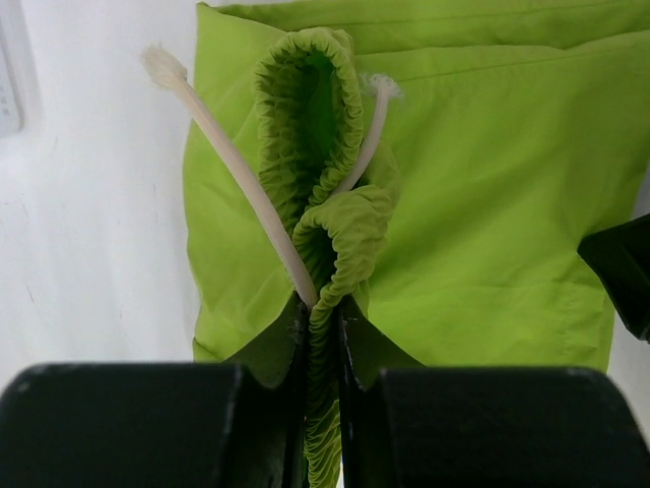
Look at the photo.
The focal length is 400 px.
* **the surface at [429, 235] distance to camera:** 266 millimetres
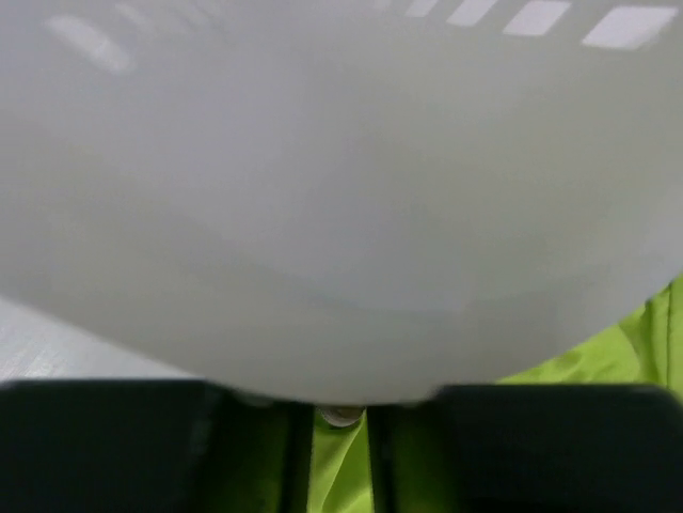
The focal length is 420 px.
* **the surface at [234, 140] distance to camera:** 128 millimetres
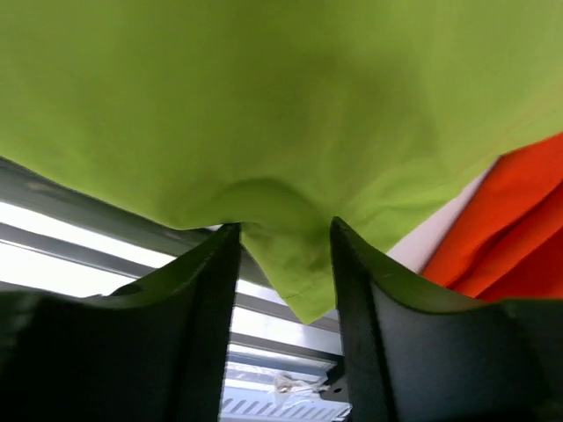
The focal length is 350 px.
* **the surface at [394, 409] distance to camera:** 70 millimetres
